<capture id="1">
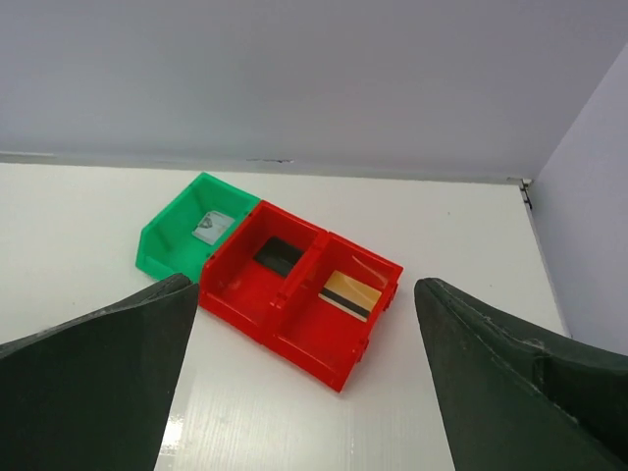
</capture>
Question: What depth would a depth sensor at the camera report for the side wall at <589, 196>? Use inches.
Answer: 22.9in

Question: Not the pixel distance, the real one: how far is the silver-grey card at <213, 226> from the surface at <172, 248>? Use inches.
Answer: 3.0in

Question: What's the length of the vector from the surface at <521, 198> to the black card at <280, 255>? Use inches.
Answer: 18.9in

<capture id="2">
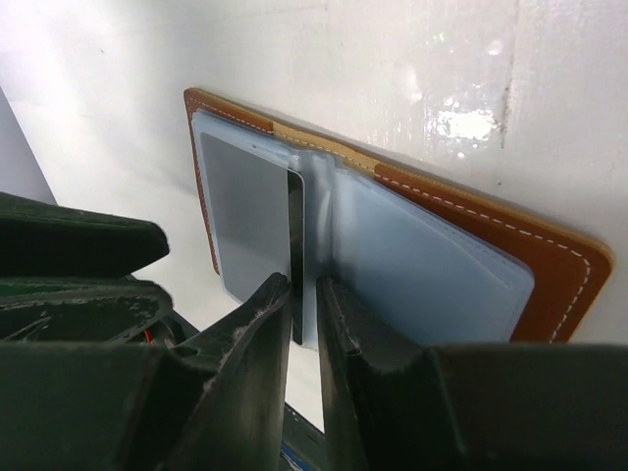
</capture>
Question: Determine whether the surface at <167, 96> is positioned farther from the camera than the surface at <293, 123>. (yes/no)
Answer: yes

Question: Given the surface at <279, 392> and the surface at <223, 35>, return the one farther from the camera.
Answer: the surface at <223, 35>

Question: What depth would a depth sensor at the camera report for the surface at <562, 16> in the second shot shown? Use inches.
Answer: 2.7in

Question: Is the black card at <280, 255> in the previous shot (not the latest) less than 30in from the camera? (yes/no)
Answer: yes

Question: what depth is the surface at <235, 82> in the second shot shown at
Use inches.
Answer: 5.6in

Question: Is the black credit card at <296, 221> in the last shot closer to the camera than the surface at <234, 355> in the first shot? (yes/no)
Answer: yes

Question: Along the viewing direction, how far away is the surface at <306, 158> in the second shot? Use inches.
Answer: 4.9in

